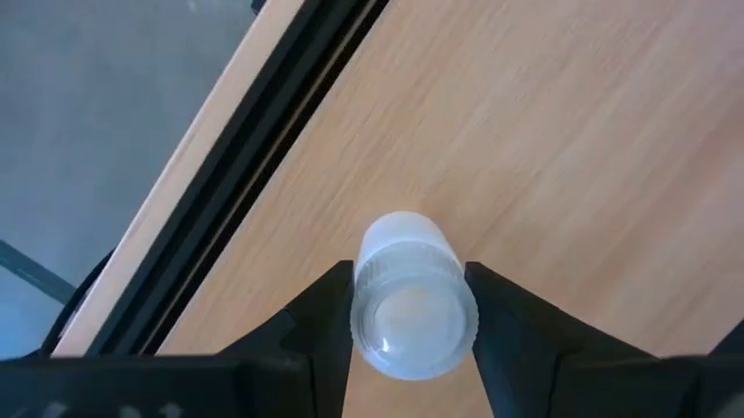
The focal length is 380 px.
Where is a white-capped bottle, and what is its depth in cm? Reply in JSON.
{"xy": [406, 298], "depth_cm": 8.3}
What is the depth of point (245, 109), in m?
0.172
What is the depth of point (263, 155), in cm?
16.6
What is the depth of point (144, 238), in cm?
19.7
